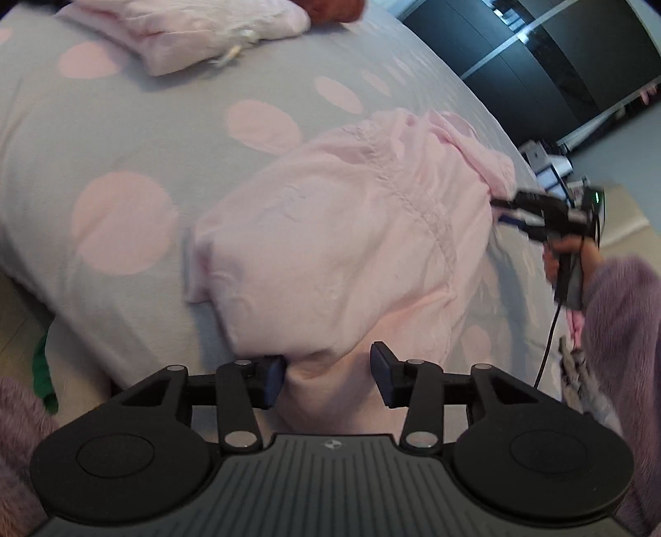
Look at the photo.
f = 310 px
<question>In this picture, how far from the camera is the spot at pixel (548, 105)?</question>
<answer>173.6 centimetres</answer>
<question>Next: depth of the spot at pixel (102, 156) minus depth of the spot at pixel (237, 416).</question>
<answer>8.0 centimetres</answer>
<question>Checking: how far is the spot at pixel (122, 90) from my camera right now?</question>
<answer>16.7 centimetres</answer>
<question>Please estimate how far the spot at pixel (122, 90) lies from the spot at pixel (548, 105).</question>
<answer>272.3 centimetres</answer>
